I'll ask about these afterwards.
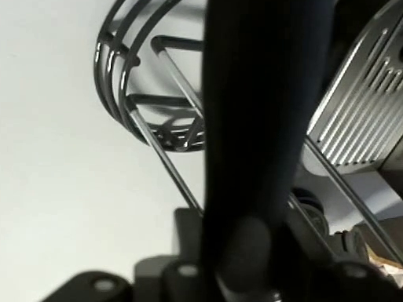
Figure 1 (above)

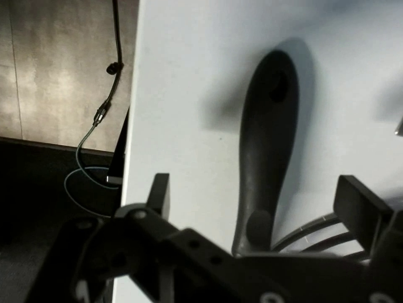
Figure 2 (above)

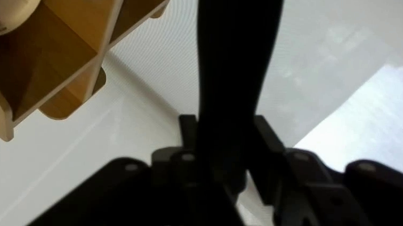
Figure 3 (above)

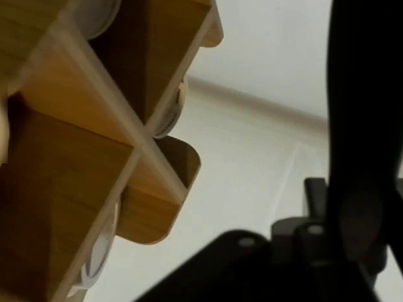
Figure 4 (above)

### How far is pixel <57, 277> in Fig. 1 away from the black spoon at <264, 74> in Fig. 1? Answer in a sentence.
The straight-line distance between pixel <57, 277> in Fig. 1 and the black spoon at <264, 74> in Fig. 1 is 456 millimetres.

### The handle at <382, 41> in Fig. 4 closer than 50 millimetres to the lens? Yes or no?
no

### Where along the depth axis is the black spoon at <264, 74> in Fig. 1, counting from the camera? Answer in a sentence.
The black spoon at <264, 74> in Fig. 1 lies at roughly 143 millimetres from the camera.

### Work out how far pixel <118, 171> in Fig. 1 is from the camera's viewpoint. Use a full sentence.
The distance between the camera and pixel <118, 171> in Fig. 1 comes out to 479 millimetres.

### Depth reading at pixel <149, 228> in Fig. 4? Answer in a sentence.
From the lens, pixel <149, 228> in Fig. 4 is about 390 millimetres away.

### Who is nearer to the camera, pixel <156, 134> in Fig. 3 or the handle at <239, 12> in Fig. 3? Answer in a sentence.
When pixel <156, 134> in Fig. 3 and the handle at <239, 12> in Fig. 3 are compared by distance to the camera, the closer is the handle at <239, 12> in Fig. 3.

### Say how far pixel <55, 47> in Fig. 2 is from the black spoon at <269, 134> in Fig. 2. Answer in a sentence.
distance from pixel <55, 47> in Fig. 2 to the black spoon at <269, 134> in Fig. 2 is roughly 983 millimetres

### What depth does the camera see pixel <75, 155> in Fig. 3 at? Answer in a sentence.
Pixel <75, 155> in Fig. 3 appears at a camera distance of 932 millimetres.

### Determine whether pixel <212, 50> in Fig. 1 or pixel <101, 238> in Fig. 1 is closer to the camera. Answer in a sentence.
In the comparison between pixel <212, 50> in Fig. 1 and pixel <101, 238> in Fig. 1, the closer to the camera is pixel <212, 50> in Fig. 1.

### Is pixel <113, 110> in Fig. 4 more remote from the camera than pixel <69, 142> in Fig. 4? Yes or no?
no

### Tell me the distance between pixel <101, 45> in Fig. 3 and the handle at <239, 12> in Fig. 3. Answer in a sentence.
From pixel <101, 45> in Fig. 3 to the handle at <239, 12> in Fig. 3 it is 240 millimetres.

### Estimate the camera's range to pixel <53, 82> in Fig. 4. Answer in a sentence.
The camera sees pixel <53, 82> in Fig. 4 at a depth of 251 millimetres.

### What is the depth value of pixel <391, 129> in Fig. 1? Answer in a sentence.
Relative to the camera, pixel <391, 129> in Fig. 1 sits at a depth of 568 millimetres.

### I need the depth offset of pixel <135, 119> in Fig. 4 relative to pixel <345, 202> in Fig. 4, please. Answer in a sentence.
The depth gap between pixel <345, 202> in Fig. 4 and the farther pixel <135, 119> in Fig. 4 is 141 millimetres.

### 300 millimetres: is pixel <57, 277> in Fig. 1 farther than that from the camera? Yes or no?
yes

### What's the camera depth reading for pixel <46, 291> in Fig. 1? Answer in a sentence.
Measured from the camera, pixel <46, 291> in Fig. 1 is 552 millimetres away.

